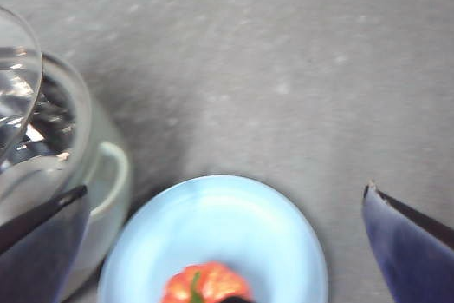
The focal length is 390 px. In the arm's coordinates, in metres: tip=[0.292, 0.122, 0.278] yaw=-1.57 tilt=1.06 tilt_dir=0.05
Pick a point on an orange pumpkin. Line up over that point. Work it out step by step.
Orange pumpkin: at (202, 286)
Going straight down, the gripper lands: below the picture
Gap right in the picture ≈ -0.035 m
Gap up in the picture ≈ 0.031 m
Picture right, in the arm's axes = (cos(yaw), sin(yaw)) = (cos(-1.57), sin(-1.57)) = (0.001, -1.000)
Picture up, in the arm's axes = (-sin(yaw), cos(yaw)) = (1.000, 0.001)
Move = gap right * picture right + gap up * picture up = -0.035 * (0.001, -1.000) + 0.031 * (1.000, 0.001) = (0.031, 0.035) m
Target = tip + move = (0.292, 0.122) + (0.031, 0.035) = (0.323, 0.157) m
Distance to move = sqrt(0.031^2 + 0.035^2) = 0.047 m
Lined up before moving (within 0.02 m)? 0.047 >= 0.02, so no
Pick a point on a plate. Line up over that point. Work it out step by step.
Plate: at (235, 221)
Going straight down, the gripper lands: below the picture
Gap right in the picture ≈ -0.011 m
Gap up in the picture ≈ 0.107 m
Picture right, in the arm's axes = (cos(yaw), sin(yaw)) = (cos(-1.57), sin(-1.57)) = (0.001, -1.000)
Picture up, in the arm's axes = (-sin(yaw), cos(yaw)) = (1.000, 0.001)
Move = gap right * picture right + gap up * picture up = -0.011 * (0.001, -1.000) + 0.107 * (1.000, 0.001) = (0.107, 0.011) m
Target = tip + move = (0.292, 0.122) + (0.107, 0.011) = (0.399, 0.133) m
Distance to move = sqrt(0.107^2 + 0.011^2) = 0.108 m
Lined up before moving (within 0.02 m)? 0.108 >= 0.02, so no
